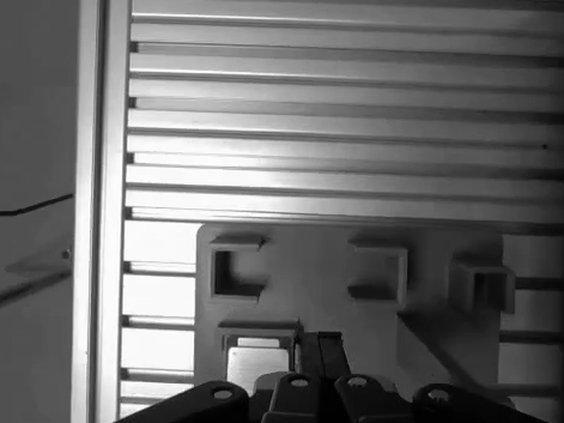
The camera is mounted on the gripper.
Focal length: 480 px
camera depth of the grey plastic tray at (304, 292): 337 millimeters
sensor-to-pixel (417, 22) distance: 333 millimeters
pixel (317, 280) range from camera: 336 millimeters
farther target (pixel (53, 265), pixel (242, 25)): Pixel (53, 265)
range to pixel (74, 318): 345 millimeters
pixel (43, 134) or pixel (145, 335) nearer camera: Pixel (145, 335)
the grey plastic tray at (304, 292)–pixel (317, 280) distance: 13 millimeters
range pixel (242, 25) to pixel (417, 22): 124 millimeters
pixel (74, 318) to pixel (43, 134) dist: 978 millimeters
